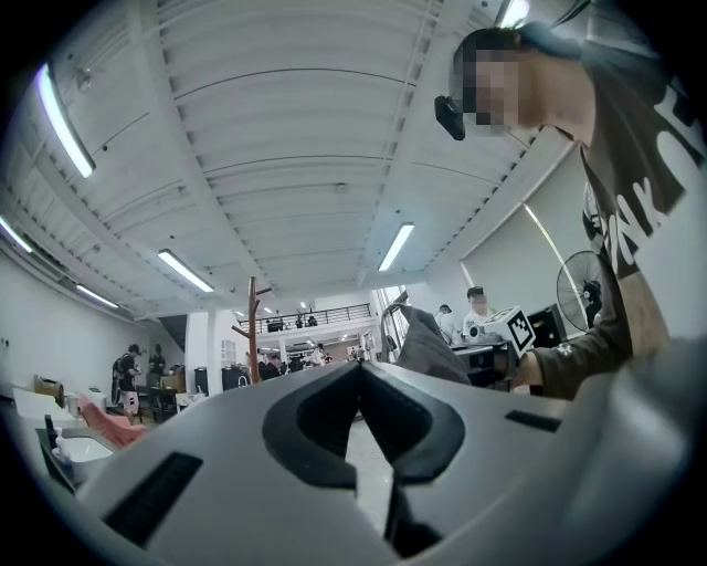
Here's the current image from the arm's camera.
[INFO] viewer distance to the stand at (251, 333): 0.7 metres
[INFO] depth of pixel (214, 283): 2.7 metres
[INFO] pixel (441, 269) z-depth: 3.8 metres
[INFO] pixel (498, 238) z-depth: 2.4 metres
[INFO] depth separation pixel (328, 226) to pixel (324, 306): 2.9 metres
